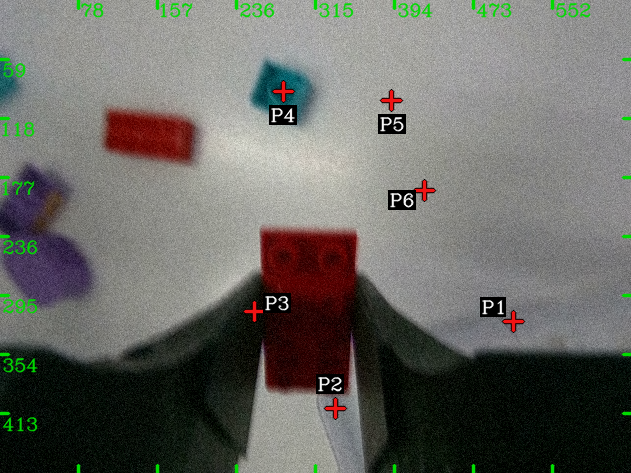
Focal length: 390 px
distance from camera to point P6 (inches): 10.7
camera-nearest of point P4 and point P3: point P3
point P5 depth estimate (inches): 10.6
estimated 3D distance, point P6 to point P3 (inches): 7.3
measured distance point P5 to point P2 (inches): 8.7
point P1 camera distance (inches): 10.1
